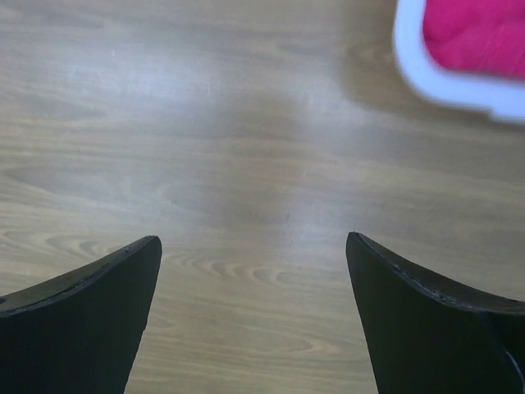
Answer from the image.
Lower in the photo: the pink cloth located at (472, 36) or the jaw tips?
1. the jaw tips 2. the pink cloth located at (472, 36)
1
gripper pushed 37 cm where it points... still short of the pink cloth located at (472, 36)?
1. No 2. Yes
1
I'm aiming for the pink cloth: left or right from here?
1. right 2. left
1
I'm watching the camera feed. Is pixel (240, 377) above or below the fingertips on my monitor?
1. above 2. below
2
